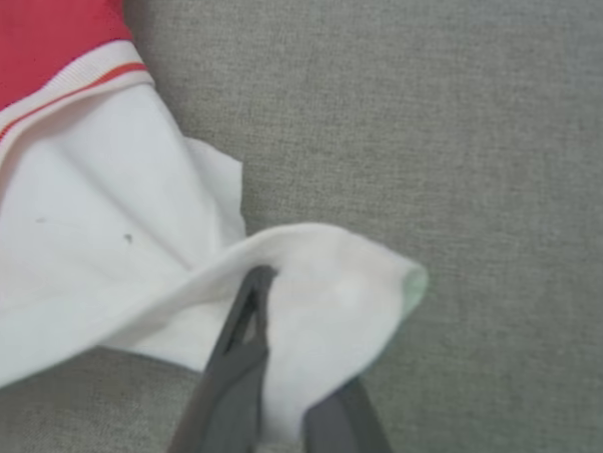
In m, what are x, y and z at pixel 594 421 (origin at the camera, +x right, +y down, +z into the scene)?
(0.085, 0.057, 0.142)

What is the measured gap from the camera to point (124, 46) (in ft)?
0.564

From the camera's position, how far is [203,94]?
182mm

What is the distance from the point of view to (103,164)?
0.153 meters

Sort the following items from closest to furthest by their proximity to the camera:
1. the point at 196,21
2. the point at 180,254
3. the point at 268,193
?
1. the point at 180,254
2. the point at 268,193
3. the point at 196,21

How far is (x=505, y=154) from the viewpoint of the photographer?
0.170 metres

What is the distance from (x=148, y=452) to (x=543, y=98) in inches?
6.97

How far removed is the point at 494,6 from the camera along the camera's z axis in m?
0.192

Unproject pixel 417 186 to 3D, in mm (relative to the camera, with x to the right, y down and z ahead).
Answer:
(38, -13, 166)

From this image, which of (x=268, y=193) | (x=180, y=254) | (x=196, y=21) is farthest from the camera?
(x=196, y=21)

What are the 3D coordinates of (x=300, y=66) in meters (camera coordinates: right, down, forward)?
(-0.001, -0.059, 0.184)

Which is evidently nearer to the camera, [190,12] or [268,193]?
[268,193]

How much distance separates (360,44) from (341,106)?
0.028 m

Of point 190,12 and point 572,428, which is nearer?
point 572,428

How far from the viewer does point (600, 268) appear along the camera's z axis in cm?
15.6

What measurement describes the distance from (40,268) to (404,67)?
0.142 metres

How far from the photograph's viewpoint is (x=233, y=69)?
18.5 centimetres

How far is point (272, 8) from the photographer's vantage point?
19.5 centimetres

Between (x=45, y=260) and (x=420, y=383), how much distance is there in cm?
12.0

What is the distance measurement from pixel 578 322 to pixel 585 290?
10 mm

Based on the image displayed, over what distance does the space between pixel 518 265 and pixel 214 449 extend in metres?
0.124

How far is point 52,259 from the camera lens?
14.4cm
